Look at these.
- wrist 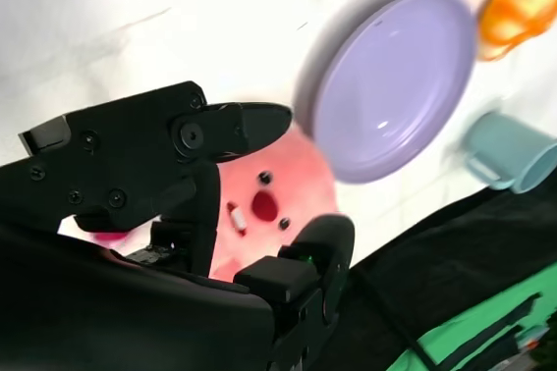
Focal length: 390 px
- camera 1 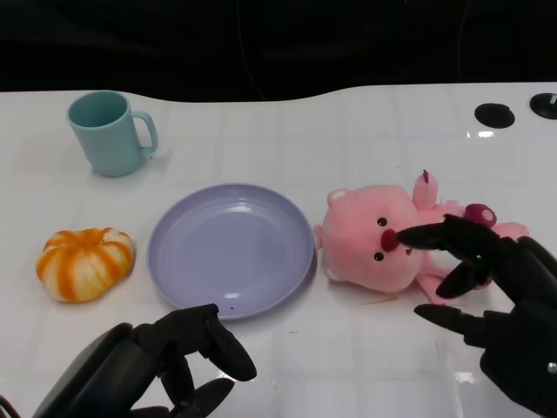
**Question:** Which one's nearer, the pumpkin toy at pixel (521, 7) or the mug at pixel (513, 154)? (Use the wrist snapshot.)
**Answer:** The pumpkin toy.

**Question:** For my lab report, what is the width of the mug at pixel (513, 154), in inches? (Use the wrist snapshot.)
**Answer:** Approximately 4.7in.

